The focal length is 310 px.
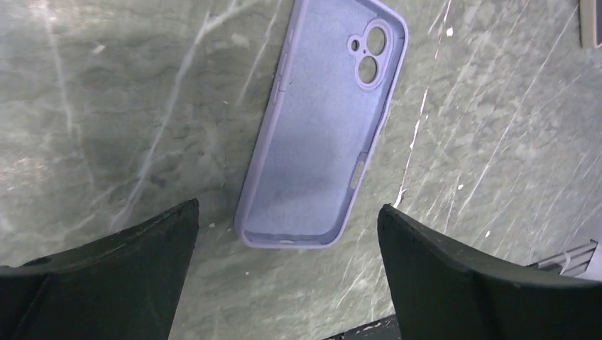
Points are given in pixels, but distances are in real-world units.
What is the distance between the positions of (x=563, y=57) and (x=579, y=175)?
0.756 ft

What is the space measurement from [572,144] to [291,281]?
42.2 centimetres

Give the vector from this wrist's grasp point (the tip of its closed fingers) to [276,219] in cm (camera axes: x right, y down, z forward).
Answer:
(-0.9, 1.2, 4.0)

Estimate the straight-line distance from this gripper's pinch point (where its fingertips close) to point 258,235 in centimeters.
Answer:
4.7

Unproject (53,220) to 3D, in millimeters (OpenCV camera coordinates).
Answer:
(-107, 21, 132)

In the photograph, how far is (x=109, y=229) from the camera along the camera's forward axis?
145 mm

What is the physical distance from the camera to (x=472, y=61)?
24.1 cm

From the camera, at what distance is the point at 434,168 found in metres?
0.260

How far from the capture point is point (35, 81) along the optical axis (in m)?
0.115

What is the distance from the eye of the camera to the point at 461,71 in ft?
0.778

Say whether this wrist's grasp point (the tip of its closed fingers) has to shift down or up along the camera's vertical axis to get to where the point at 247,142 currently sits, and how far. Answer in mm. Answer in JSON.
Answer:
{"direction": "up", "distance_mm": 33}

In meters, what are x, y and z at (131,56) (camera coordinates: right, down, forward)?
(-0.071, -0.049, 0.127)

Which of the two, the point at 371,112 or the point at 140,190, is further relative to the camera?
the point at 371,112

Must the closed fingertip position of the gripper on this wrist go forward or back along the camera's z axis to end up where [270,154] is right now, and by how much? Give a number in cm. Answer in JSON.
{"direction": "forward", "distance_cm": 2.3}

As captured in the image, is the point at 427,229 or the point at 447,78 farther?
the point at 447,78

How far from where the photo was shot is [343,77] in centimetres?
18.0

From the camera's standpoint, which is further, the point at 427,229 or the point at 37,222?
the point at 37,222

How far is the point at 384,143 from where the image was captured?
0.721ft

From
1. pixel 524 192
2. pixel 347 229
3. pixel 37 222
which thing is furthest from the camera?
pixel 524 192

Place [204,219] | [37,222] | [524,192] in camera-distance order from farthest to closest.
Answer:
[524,192] → [204,219] → [37,222]

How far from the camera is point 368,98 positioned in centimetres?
19.3

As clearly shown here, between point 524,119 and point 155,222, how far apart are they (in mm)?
355

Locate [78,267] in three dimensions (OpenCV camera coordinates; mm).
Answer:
(-51, 22, 70)

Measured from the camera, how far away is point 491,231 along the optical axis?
13.99 inches

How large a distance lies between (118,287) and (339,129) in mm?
142

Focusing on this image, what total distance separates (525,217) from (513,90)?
0.198 m

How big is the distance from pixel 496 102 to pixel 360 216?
0.171m
